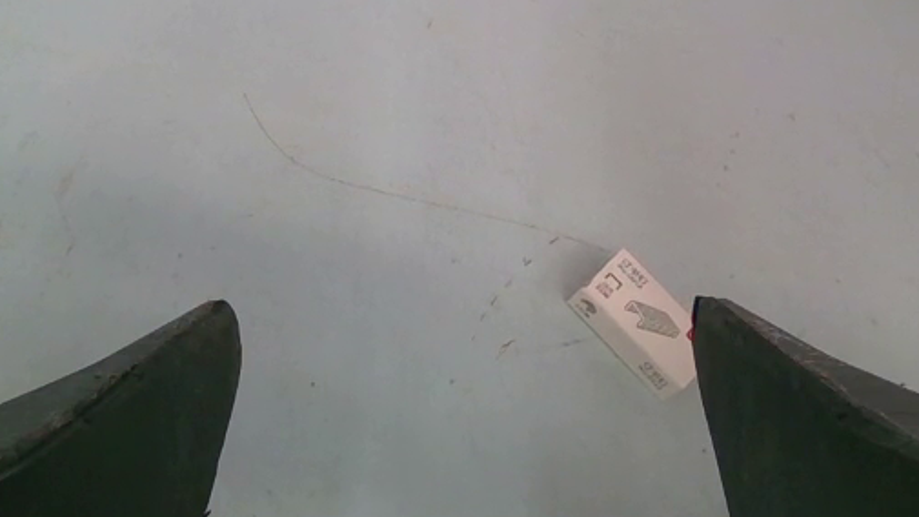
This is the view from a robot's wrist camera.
What lateral offset do the fingertips have to make up to be aligned with the small white box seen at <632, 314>? -> Looks like 6.4 cm right.
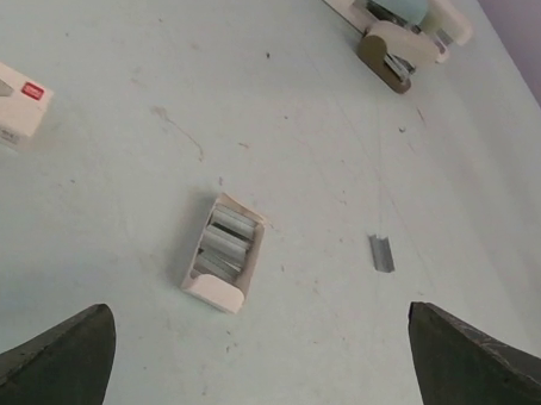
What lateral offset do the fingertips have to make up to be aligned with the stapler seen at <387, 1>? -> Looks like 11.1 cm right.
